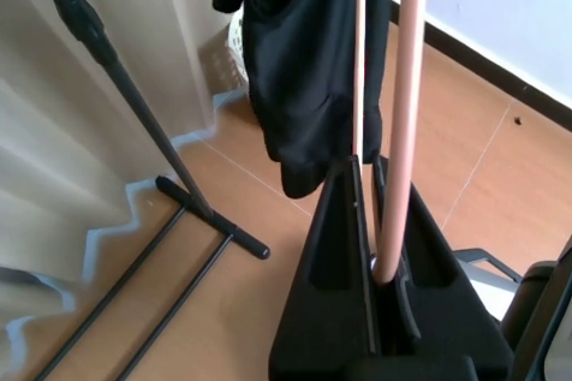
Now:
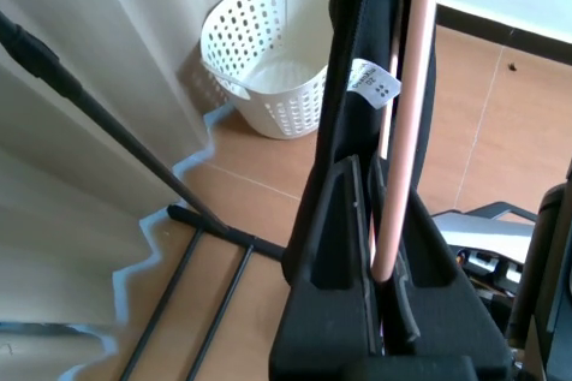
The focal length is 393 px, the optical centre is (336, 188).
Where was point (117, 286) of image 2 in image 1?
[89, 245]
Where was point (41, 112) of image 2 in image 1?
[61, 63]
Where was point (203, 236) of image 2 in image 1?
[185, 214]
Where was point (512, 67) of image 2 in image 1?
[517, 121]
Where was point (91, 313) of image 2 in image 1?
[58, 266]
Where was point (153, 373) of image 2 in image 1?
[105, 339]
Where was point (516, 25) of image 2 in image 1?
[531, 83]
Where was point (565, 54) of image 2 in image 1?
[570, 121]
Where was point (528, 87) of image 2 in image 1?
[529, 143]
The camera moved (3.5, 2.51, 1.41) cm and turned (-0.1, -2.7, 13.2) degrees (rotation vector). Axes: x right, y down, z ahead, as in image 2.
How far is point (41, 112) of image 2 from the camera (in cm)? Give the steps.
In image 1: (61, 63)
Lens distortion: small
With the camera's turn undone = (61, 63) rotated by (0.1, 2.7, -13.2) degrees = (67, 128)
Parallax in x = 67 − 41 = 26 px
Pixels from centre = 67 − 336 = -269 px
Depth = (focal length × move right − pixels from centre × move ahead) ÷ parallax = (393 × 3.5 − (-269) × 1.41) ÷ 26 = (1375.5 − (-379.29)) ÷ 26 = 1754.79 ÷ 26 = 67.5 cm
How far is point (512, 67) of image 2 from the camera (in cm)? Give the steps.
In image 1: (517, 121)
Lens distortion: small
With the camera's turn undone = (517, 121) rotated by (0.1, 2.7, -13.2) degrees = (519, 76)
Parallax in y = 76 − 67 = 9 px, too small to triangulate
Depth ≈ 137.3 cm
